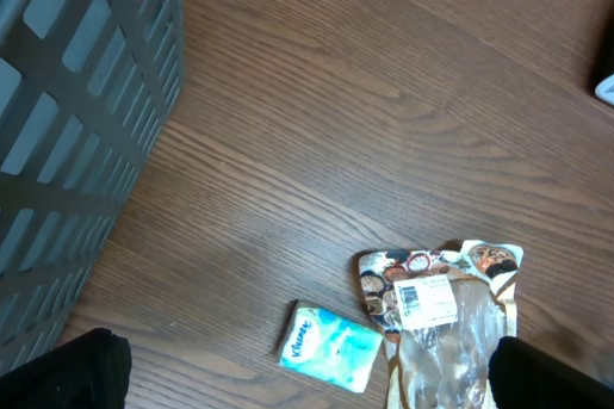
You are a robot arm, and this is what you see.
### In the image, to point at the grey basket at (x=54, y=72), up or down for the end effector? Format: JSON
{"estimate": "up"}

### Is the gripper going to be short of the glossy teal tissue pack even after moving 0.1 m in the direction it points? Format: JSON
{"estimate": true}

### which way to nudge the arm for the grey basket, left or right
Format: JSON
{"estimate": "left"}

### Along the approach vector, what's the offset from the TCP to the grey basket? Report lengths in m. Format: JSON
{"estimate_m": 0.062}

### How far must the arm move sideways so the gripper is aligned with the glossy teal tissue pack? Report lengths in m. Format: JSON Use signs: + is right.
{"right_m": 0.020}

